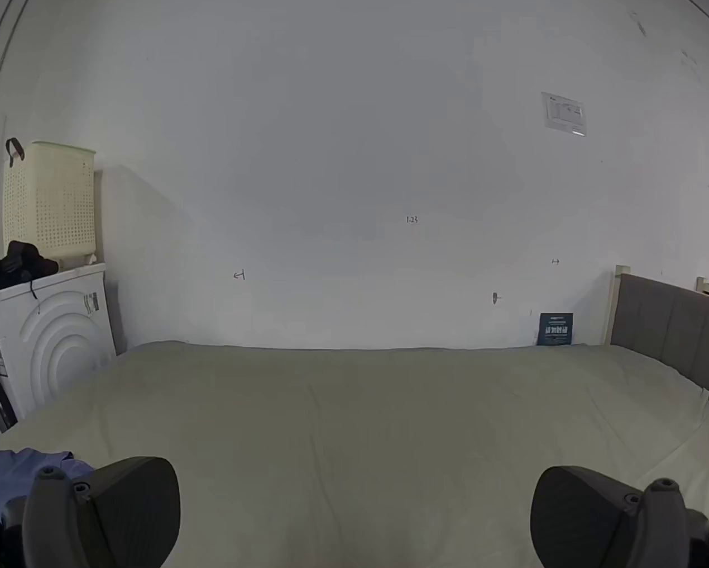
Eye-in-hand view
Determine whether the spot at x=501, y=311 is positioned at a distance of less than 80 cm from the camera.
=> No.
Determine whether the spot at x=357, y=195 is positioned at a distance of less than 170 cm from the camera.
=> Yes.
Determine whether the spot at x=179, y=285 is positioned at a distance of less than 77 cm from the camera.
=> No.
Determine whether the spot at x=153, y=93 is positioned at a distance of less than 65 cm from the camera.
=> No.
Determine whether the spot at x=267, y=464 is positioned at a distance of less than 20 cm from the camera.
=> No.
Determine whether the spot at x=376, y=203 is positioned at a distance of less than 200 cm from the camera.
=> Yes.
